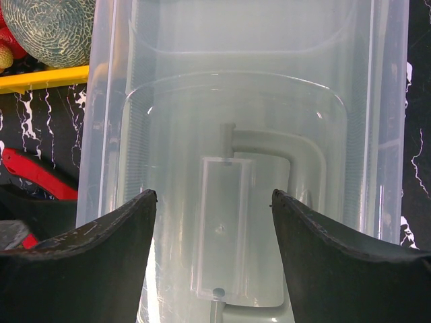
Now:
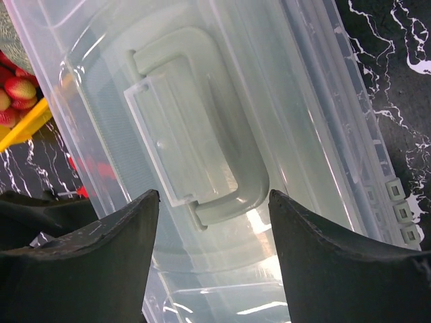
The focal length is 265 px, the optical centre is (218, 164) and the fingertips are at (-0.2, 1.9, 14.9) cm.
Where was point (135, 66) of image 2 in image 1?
[230, 139]
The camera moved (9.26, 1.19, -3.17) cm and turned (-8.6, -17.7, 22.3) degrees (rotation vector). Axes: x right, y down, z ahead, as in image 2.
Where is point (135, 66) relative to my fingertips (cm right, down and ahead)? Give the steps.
In image 1: (230, 139)
Lens distortion: small
Corrected for the turn = (230, 139) rotated by (8.6, 17.7, -22.3) degrees = (296, 76)
Disparity in x = 296 - 135 = 161 px
Pixels from centre = 296 - 218 = 78 px
Depth = (focal length * move right - pixels from centre * move ahead) / disparity = (265 * 9.26 - 78 * (-3.17)) / 161 = (2453.9 - (-247.26)) / 161 = 2701.16 / 161 = 16.8 cm
Right of the camera = (x - centre x) * depth / focal length = (135 - 218) * 16.8 / 265 = -5.3 cm
Down from the camera = (y - centre y) * depth / focal length = (66 - 164) * 16.8 / 265 = -6.2 cm
Offset = (right, down, depth) - fingertips = (-5.3, -6.2, 16.8) - (-0.2, 1.9, 14.9) = (-5.1, -8.1, 1.9) cm
If I closed now, would that point be between the fingertips? no
